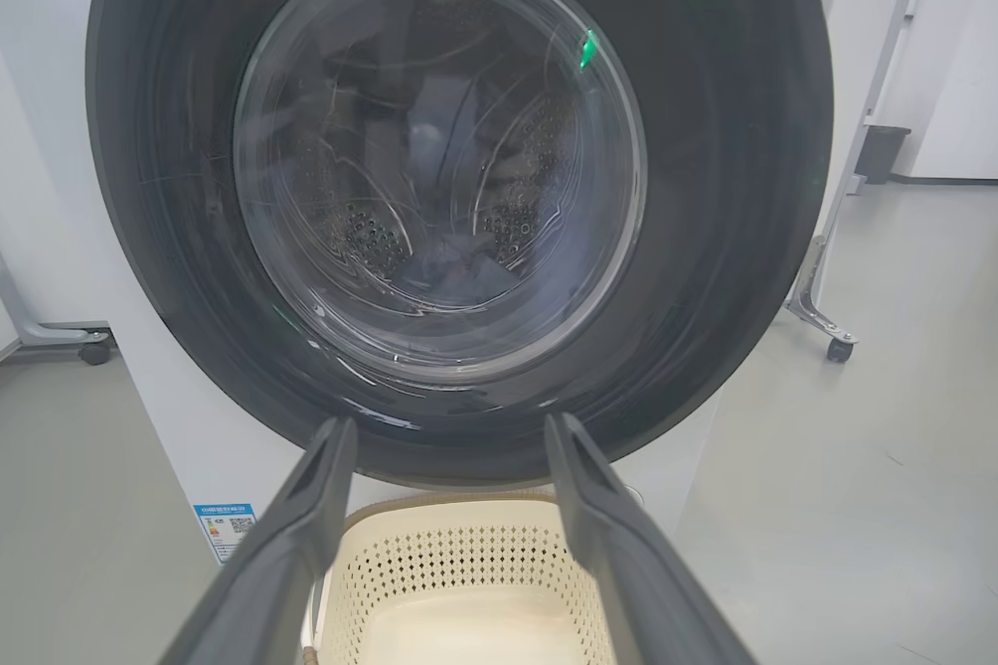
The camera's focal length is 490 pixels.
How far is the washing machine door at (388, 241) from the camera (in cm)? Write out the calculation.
Physical size: about 43.5 cm
Edges: (119, 241), (808, 241)
Size in pixels = 808 - 119 = 689 px
Distance = focal length * physical size / size in pixels = 490 * 43.5 / 689 = 30.9 cm
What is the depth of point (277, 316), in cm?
38.9
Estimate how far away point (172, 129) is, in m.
0.308
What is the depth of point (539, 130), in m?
0.354
